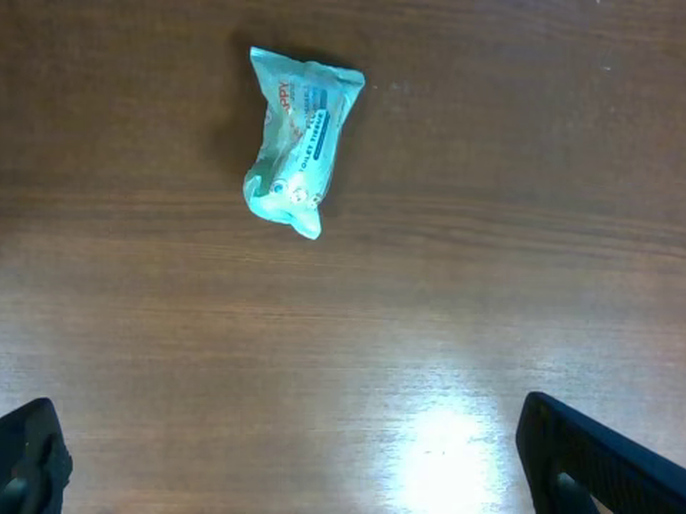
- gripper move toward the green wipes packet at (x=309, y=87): right: 1 cm, then up: 4 cm, then forward: 26 cm
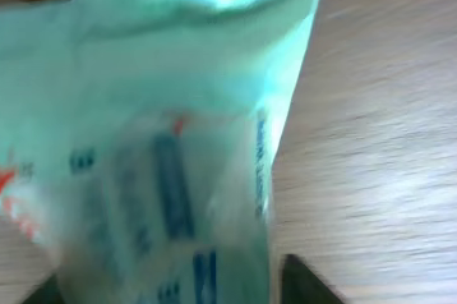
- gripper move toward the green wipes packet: left: 2 cm, then up: 4 cm, then forward: 1 cm
